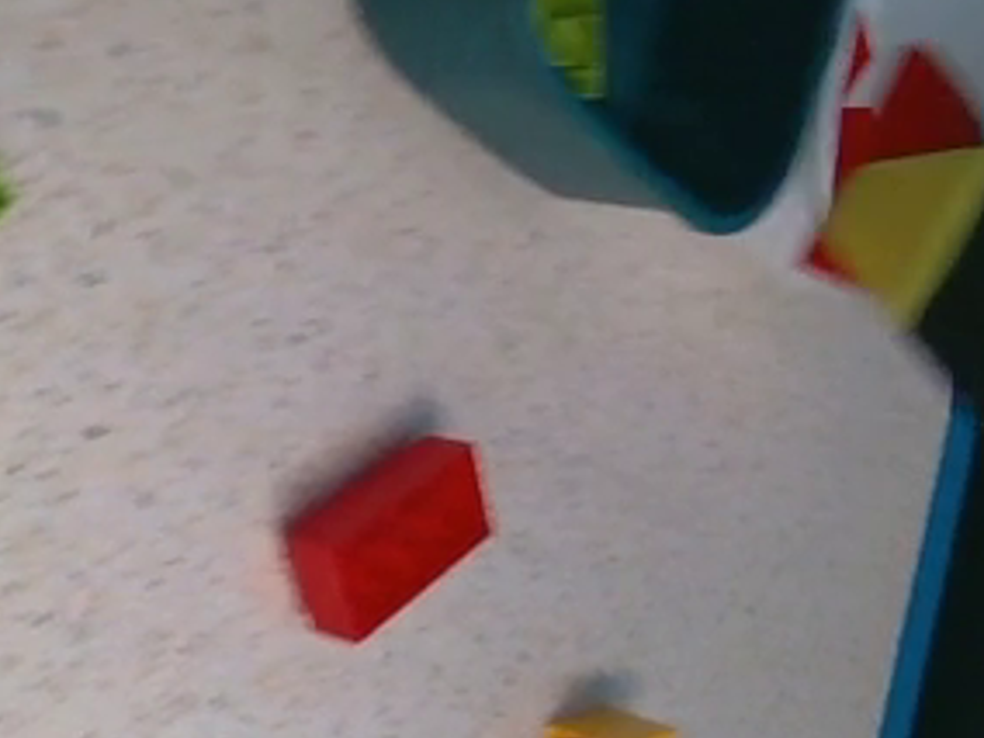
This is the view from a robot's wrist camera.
Input: The green-filled teal tray near <729, 74> is where the loose red lego near <386, 538> has to end up. Which way does it move, left or right? Return JSON.
Output: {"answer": "right"}
Input: Is the loose red lego near <386, 538> more than 61 mm wide from edge to edge? Return JSON.
Output: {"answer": false}
Input: Is the green-filled teal tray near <729, 74> down or up from the loose red lego near <386, 538> as it appears in the image? Return JSON.
Output: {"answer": "up"}
